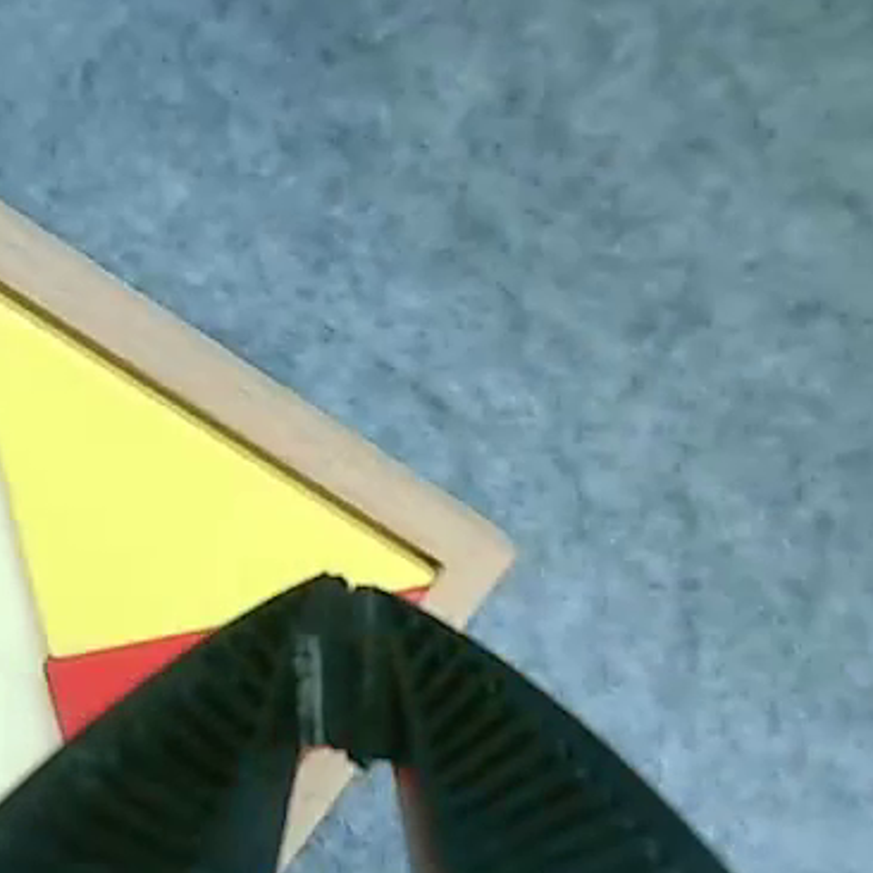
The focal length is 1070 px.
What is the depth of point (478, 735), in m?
0.10
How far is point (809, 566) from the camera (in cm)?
20.4
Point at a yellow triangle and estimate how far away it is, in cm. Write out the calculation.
Position in the image: (161, 525)
Edge pixels: (52, 654), (198, 421)
Size in the image = √((198 − 52)² + (654 − 421)²) = 275 px
Actual size ≈ 4.8 cm
Distance from the camera = focal length × actual size ÷ size in the image = 1070 × 4.8 ÷ 275 = 18.7 cm
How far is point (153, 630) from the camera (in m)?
0.19
